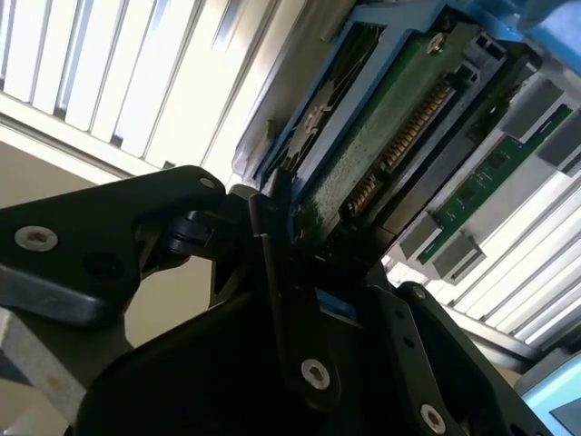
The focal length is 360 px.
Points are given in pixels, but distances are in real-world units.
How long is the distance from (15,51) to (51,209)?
0.231 meters

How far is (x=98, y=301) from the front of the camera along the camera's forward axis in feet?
0.211

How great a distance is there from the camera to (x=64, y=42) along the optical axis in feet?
0.757

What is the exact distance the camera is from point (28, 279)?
2.42 inches

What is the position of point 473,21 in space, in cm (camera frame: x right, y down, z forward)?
(4.7, -4.9, 9.0)

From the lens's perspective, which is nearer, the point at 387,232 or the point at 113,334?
the point at 113,334

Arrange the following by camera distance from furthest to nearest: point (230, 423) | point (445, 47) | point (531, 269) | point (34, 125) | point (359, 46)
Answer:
point (531, 269)
point (34, 125)
point (359, 46)
point (445, 47)
point (230, 423)

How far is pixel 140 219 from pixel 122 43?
195 mm

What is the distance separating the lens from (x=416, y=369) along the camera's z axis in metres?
0.080

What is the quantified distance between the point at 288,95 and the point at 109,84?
124 mm

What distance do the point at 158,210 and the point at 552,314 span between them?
15.21 inches

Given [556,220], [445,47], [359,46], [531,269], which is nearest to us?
[445,47]

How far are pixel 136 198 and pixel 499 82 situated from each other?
0.094m

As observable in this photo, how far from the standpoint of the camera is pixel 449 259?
28.7 centimetres

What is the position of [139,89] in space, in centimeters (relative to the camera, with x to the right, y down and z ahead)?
(-10.2, -8.7, 24.5)

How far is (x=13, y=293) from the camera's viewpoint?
6.2 cm

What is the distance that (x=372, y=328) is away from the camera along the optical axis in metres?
0.094

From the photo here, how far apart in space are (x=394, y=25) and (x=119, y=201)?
100 millimetres

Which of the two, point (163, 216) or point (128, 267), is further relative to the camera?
point (163, 216)

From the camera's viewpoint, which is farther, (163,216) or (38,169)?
(38,169)

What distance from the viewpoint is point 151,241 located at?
0.313 ft

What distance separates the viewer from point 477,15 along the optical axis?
0.291 feet

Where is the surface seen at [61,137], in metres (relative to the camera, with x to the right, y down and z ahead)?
(-0.170, -0.059, 0.266)
